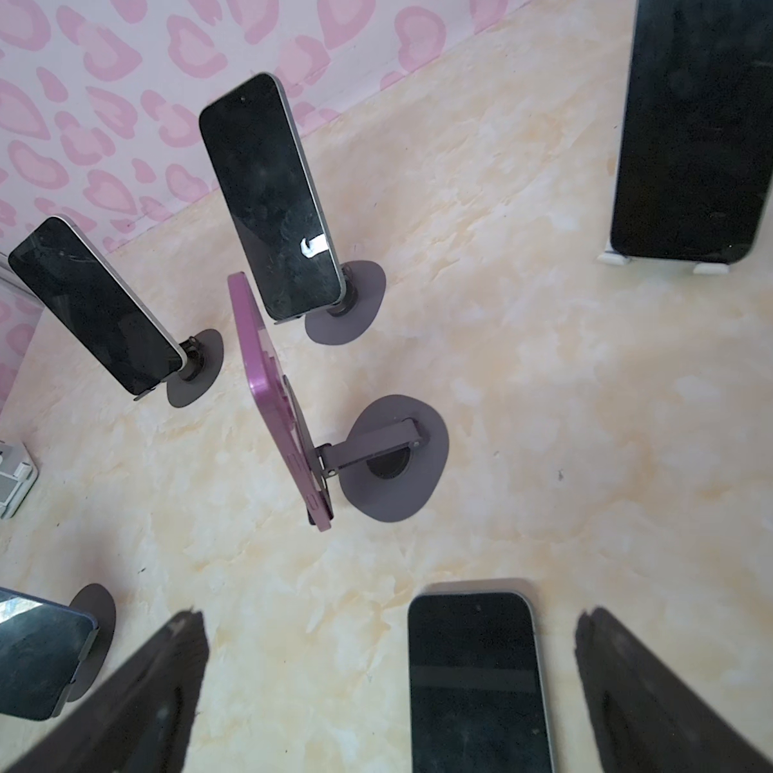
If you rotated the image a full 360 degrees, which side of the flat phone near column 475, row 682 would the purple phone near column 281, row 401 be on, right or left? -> left
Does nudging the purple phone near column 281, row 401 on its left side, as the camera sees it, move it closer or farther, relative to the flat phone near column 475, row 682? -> closer
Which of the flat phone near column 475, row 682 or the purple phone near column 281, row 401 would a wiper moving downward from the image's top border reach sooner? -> the purple phone
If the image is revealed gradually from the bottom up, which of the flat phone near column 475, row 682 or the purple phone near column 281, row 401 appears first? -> the flat phone
